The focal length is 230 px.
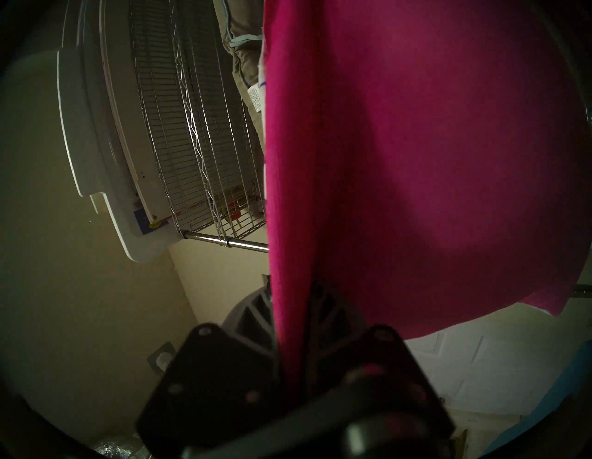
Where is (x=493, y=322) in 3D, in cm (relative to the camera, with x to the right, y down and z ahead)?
(88.1, 41.8, 84.0)

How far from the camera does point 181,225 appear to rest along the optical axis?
0.821m

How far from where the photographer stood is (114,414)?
4.967ft

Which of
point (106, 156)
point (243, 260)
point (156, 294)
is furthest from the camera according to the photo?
point (156, 294)

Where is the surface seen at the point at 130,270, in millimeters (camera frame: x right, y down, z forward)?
(-1367, 355, 1720)

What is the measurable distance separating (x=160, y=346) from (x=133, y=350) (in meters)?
0.280

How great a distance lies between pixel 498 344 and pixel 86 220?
2.603 meters

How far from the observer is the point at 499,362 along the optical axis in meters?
0.879

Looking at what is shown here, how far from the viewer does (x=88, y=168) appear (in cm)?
58.3

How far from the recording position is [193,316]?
7.543 ft

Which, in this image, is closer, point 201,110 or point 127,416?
point 201,110

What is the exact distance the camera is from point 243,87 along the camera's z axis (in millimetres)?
462

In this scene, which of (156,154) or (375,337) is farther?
(156,154)

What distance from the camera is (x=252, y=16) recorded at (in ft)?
1.298

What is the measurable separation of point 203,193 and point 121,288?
1.452 meters

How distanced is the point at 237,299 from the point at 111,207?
4.108 feet

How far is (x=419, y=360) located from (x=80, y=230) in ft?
7.712

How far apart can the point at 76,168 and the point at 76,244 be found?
125.4cm

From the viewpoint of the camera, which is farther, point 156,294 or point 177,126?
point 156,294

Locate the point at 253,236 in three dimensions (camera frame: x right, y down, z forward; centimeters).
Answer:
(-25.3, 5.2, 138.8)

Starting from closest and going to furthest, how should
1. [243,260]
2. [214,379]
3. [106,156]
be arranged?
1. [214,379]
2. [106,156]
3. [243,260]

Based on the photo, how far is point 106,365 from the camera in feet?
5.014

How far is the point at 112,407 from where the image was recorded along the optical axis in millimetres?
1508
